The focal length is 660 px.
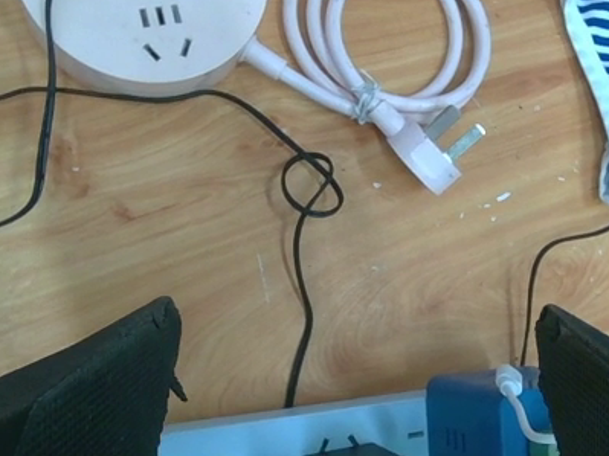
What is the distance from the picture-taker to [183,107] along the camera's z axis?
11.70 inches

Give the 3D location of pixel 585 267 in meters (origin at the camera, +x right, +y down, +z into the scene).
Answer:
(0.151, 0.021, 0.344)

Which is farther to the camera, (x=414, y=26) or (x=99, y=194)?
(x=414, y=26)

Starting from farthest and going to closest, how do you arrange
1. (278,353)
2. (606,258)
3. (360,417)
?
(606,258) > (278,353) > (360,417)

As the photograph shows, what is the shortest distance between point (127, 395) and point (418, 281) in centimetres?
21.8

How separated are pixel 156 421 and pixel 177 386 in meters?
0.152

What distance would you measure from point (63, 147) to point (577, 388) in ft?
0.766

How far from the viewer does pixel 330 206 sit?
1.019 ft

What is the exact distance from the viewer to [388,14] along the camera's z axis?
1.076 feet

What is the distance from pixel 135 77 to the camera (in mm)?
264

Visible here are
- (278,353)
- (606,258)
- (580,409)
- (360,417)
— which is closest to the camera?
(580,409)

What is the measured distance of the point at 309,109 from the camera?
1.025 ft

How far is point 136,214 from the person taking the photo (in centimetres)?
28.8

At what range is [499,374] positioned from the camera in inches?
9.05

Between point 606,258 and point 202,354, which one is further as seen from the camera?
point 606,258

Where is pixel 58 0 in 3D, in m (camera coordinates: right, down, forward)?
(-0.094, -0.087, 0.260)

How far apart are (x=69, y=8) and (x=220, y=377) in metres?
0.162

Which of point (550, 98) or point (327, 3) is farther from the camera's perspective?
point (550, 98)

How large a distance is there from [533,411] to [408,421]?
6.5cm

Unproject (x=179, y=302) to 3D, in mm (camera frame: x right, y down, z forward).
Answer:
(-53, 32, 288)

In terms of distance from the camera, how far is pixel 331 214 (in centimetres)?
30.0

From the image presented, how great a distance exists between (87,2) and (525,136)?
0.220 meters

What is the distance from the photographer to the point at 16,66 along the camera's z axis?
0.921 feet
